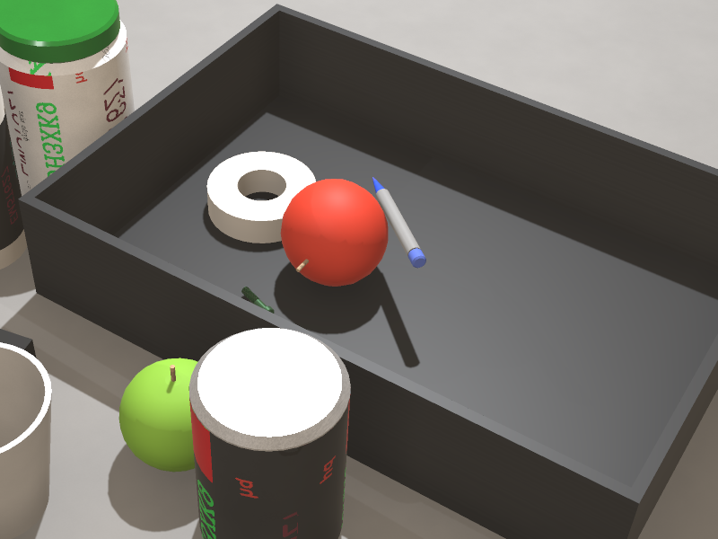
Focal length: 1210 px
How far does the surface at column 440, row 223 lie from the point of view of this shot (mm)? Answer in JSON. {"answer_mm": 803}
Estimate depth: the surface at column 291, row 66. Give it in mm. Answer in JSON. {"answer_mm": 876}
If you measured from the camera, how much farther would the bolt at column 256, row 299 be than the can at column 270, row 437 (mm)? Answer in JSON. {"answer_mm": 204}
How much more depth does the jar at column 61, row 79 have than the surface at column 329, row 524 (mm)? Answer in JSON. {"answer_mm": 115}
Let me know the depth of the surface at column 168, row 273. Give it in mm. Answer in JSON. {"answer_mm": 654}
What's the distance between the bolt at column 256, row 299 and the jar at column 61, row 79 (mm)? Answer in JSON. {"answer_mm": 173}
